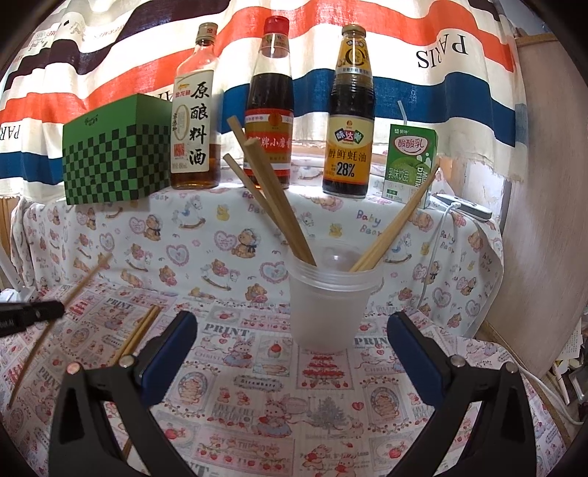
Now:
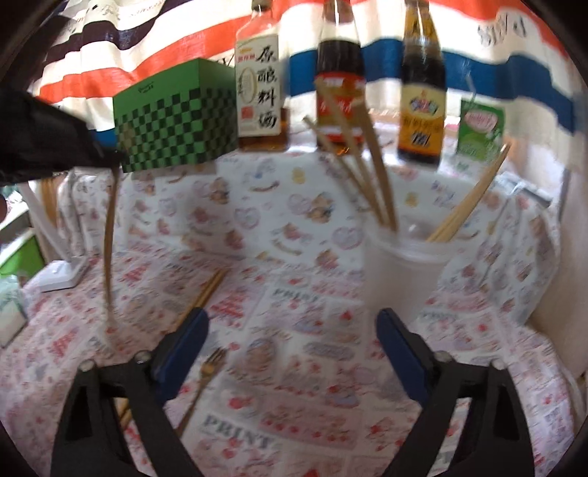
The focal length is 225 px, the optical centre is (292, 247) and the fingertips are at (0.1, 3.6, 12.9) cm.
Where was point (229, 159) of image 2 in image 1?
[160, 196]
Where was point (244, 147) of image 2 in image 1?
[176, 184]
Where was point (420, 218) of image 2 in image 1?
[344, 248]
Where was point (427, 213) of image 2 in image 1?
[352, 242]
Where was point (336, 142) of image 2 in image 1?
[252, 178]
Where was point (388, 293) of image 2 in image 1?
[312, 325]
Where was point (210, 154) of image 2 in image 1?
[142, 191]
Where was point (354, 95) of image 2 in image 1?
[280, 129]
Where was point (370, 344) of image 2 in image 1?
[299, 374]
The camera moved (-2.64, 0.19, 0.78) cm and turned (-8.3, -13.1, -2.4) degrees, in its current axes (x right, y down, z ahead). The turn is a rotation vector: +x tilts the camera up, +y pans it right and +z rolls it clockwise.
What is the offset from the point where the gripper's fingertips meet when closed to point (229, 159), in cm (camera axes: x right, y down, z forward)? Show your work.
Match in image 1: (160, 196)
Lens distortion: too large to triangulate
Depth by eye ~ 25.0 cm
Right of the camera ~ -7.7 cm
Down from the camera ~ -10.8 cm
Offset = (right, down, depth) - fingertips = (-7.7, -10.8, 25.0) - (0.1, 3.6, 12.9) = (-7.8, -14.4, 12.1) cm
Is that point where the fingertips would close? no
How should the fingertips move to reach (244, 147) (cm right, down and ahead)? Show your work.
Match in image 1: (176, 184)
Lens distortion: too large to triangulate
Depth by eye ~ 26.9 cm
Right of the camera ~ -6.3 cm
Down from the camera ~ -13.1 cm
Offset = (right, down, depth) - fingertips = (-6.3, -13.1, 26.9) - (0.1, 3.6, 12.9) = (-6.4, -16.7, 14.0) cm
Is that point where the fingertips would close? no
